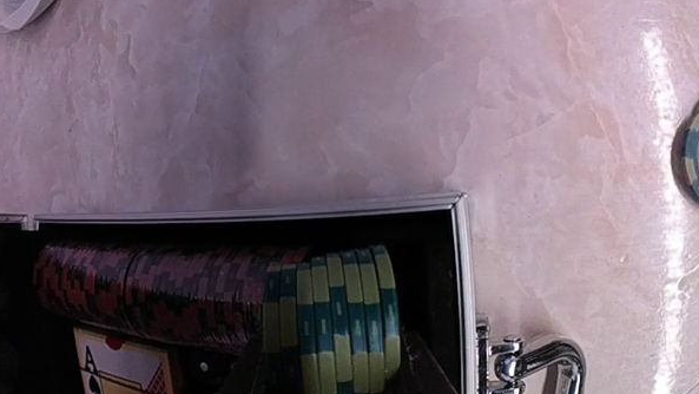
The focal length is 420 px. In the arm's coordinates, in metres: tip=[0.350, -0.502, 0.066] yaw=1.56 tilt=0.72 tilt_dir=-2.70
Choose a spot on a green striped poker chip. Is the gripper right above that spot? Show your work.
Green striped poker chip: pixel (355, 297)
Where the gripper would land: (334, 350)
Offset right in the image ~ 0.010 m
Offset up in the image ~ 0.017 m
Image right, in the arm's axes = (cos(yaw), sin(yaw)) = (cos(1.56), sin(1.56)) = (0.011, 1.000)
Image up, in the arm's axes = (-sin(yaw), cos(yaw)) = (-1.000, 0.011)
Move = offset right * image right + offset up * image up = 0.010 * (0.011, 1.000) + 0.017 * (-1.000, 0.011) = (-0.017, 0.010) m
New position = tip + move = (0.350, -0.502) + (-0.017, 0.010) = (0.333, -0.492) m
Distance to move = sqrt((-0.017)**2 + 0.010**2) = 0.01972 m
Lined up (within 0.02 m)? 0.01972 < 0.02, so yes
